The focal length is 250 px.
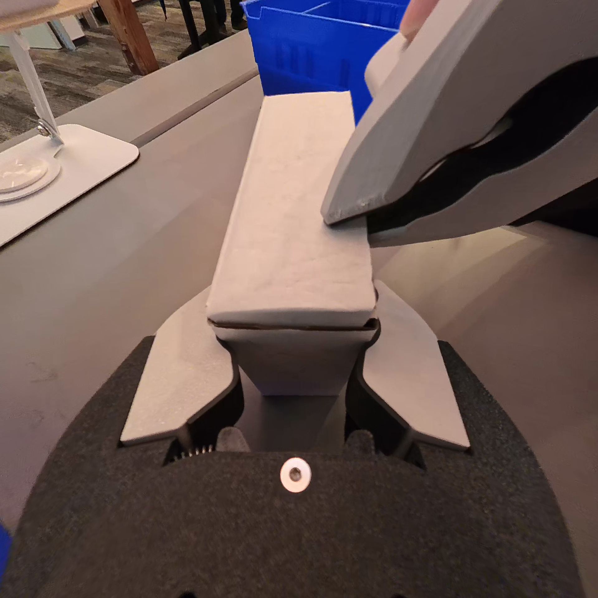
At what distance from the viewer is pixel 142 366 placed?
3.00 inches

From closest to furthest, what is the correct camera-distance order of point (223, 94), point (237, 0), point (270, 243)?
point (270, 243)
point (223, 94)
point (237, 0)

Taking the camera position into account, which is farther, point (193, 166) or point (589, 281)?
point (193, 166)

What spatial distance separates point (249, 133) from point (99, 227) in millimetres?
219

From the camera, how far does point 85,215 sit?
0.259 metres

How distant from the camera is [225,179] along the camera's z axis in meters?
0.285

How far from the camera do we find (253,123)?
0.350m

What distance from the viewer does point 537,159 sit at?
68 mm

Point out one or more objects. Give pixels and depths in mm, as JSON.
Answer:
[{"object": "blue bin", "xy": [307, 55], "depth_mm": 278}, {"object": "white mailer box", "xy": [291, 226], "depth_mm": 87}]

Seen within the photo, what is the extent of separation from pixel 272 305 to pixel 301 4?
1.571 feet

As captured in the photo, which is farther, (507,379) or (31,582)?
(507,379)

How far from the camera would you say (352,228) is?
8.5 centimetres

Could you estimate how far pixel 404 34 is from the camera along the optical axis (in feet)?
0.257

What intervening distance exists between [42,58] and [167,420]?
14.454ft

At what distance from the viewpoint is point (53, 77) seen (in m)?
2.312

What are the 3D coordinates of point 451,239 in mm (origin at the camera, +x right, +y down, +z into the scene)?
(140, -55, 230)

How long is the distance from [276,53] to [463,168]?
13.62 inches

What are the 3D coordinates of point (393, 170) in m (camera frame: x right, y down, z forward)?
(0.025, -0.033, 0.065)
